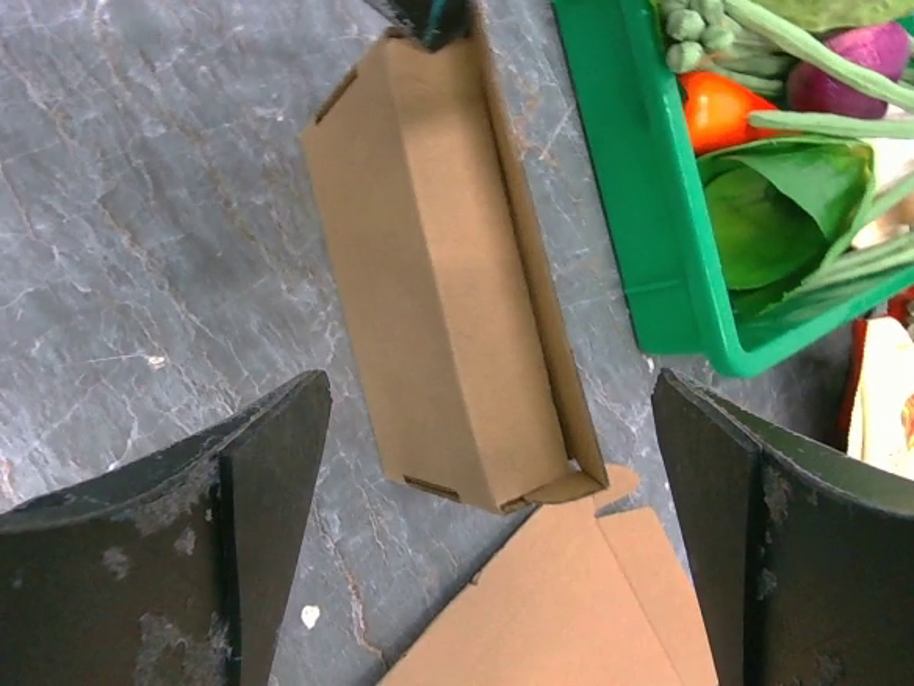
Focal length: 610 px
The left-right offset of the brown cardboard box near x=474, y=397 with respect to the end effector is 0.004 m to the left.
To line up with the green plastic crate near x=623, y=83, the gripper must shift right.
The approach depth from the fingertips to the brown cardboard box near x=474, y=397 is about 0.006 m.
